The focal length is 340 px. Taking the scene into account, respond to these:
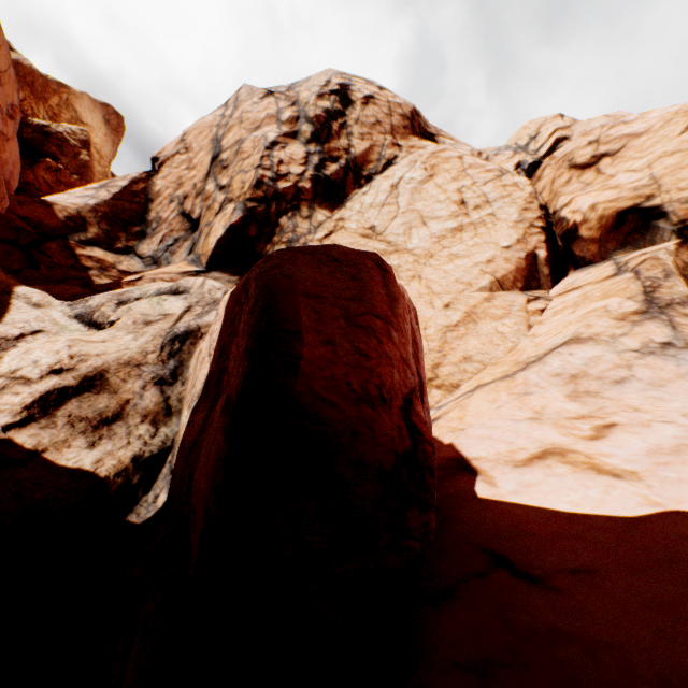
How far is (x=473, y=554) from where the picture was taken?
11.0ft

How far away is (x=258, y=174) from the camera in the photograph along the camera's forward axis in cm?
1642

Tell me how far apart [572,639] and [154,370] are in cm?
553

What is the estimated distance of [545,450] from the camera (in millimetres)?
4859

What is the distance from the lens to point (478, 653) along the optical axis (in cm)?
247

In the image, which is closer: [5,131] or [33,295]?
[33,295]

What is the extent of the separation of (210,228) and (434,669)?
17879 millimetres

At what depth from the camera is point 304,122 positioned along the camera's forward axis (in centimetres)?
1911

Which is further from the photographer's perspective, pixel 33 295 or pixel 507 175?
pixel 507 175

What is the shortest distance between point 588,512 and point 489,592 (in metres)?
1.49

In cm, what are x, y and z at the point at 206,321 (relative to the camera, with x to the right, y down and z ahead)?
(-233, -37, 584)

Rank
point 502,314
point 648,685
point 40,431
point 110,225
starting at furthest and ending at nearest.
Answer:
1. point 110,225
2. point 502,314
3. point 40,431
4. point 648,685

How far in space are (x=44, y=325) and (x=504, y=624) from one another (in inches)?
400

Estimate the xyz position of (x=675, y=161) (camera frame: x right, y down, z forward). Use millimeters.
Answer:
(11561, -6352, 11992)

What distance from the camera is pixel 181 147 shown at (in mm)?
22812

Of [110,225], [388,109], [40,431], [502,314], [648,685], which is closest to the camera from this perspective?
[648,685]

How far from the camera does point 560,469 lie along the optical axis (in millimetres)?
4367

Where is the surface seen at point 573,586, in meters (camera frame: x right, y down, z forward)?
(1.87, 1.98, 2.81)

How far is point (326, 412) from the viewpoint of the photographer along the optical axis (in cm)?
207

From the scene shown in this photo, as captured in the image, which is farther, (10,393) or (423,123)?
(423,123)

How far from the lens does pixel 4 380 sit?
14.4 feet

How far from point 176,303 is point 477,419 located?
622cm

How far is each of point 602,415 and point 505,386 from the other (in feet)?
7.19
